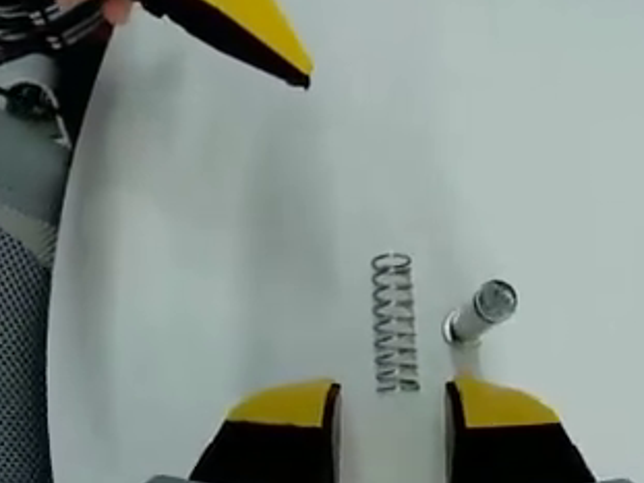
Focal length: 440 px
At what distance from the camera does the pin at (481, 311) appear (millimeters)? Answer in JSON.

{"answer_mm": 108}

how far away is the point at (237, 264) from the camera in this shot
(Unit: millimeters) Answer in JSON.

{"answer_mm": 185}

Would you say the point at (214, 347) sits under 100 millimetres away from the camera? Answer in JSON.

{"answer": false}

What is the distance between the camera and the point at (7, 125) (millimeters)? Answer in JSON.

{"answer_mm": 187}

How far into the scene is the spring at (394, 320), counting from the camera (millimeters)? Answer in JSON.

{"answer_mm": 167}

the point at (189, 411) vs the point at (491, 295), which is further away
Answer in JSON.

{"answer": "point at (189, 411)"}

Less than 400 millimetres between the lens and the point at (148, 125)? Answer in JSON.

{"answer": true}

Say the depth of the point at (622, 378). (Unit: millimeters) Answer in JSON.

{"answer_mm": 142}

